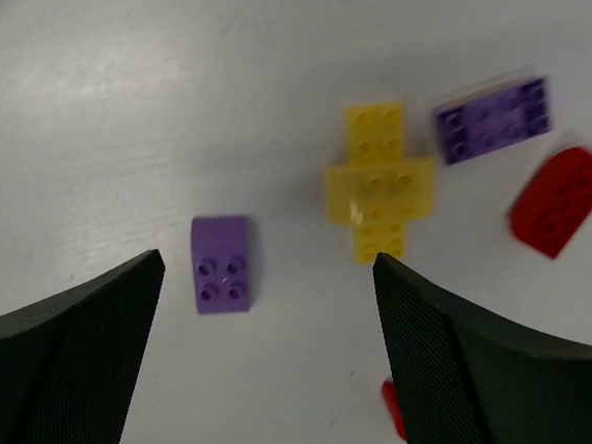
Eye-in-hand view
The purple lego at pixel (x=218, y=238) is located 85 mm from the end effector's fingertips.
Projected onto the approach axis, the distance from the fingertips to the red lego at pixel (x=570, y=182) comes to 81 mm.
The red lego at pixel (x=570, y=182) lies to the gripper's right.
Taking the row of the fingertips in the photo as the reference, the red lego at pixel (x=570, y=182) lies above it.
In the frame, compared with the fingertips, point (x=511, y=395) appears lower.
